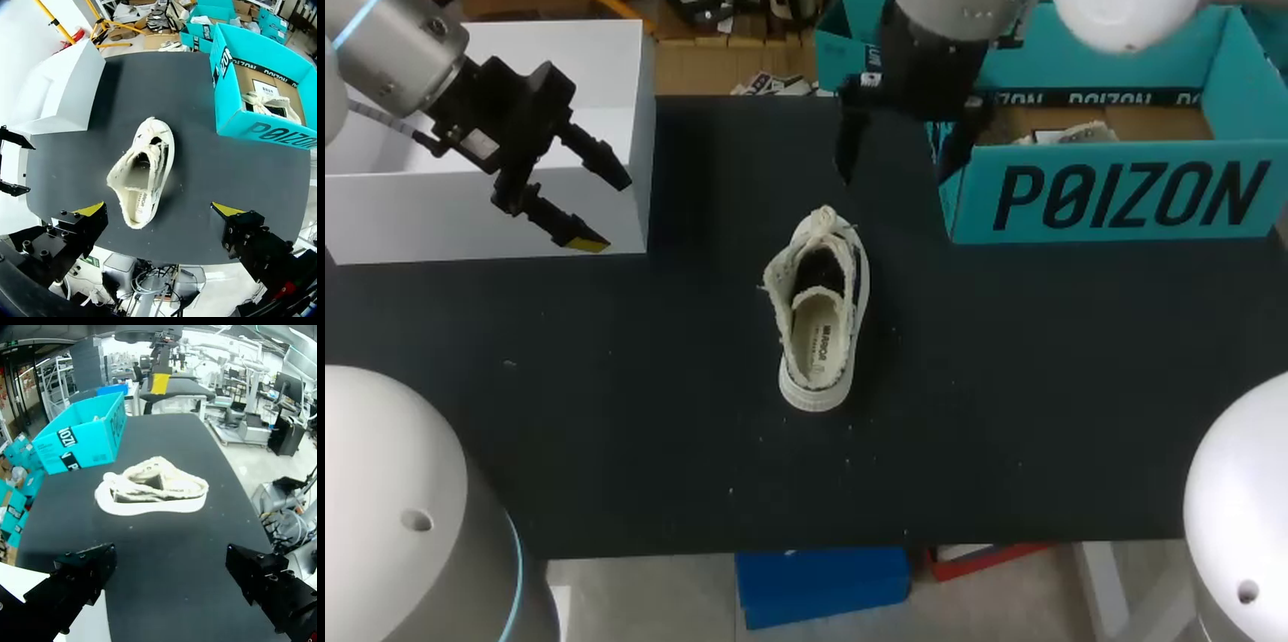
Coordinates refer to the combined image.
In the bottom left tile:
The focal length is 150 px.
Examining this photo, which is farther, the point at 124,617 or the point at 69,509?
the point at 69,509

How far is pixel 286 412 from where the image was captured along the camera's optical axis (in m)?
1.51

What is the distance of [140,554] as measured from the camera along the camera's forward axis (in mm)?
290

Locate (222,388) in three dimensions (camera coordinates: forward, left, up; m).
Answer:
(3.089, -1.538, 2.414)

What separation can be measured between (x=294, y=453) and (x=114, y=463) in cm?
279.3

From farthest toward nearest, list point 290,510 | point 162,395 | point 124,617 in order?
point 162,395 → point 290,510 → point 124,617

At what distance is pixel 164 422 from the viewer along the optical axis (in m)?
0.71

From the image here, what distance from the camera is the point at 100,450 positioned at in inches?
17.92

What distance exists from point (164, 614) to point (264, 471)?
1847 mm

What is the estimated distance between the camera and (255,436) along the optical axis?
68.31 inches

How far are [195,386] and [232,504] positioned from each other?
1.68m

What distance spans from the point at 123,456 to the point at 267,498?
99.7cm

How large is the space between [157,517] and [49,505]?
13.47 inches

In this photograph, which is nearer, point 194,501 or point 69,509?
point 194,501

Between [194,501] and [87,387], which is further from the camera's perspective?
[87,387]

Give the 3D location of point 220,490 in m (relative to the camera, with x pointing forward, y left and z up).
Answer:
(0.393, -0.167, -0.019)

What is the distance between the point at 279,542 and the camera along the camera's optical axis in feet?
2.58

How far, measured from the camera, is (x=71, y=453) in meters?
0.44

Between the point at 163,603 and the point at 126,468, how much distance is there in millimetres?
385

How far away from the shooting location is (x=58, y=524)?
0.34 meters

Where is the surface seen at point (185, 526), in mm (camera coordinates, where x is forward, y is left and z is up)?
(328, -61, -95)

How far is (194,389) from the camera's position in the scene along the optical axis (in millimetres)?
1330

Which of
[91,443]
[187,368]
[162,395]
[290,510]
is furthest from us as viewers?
[187,368]
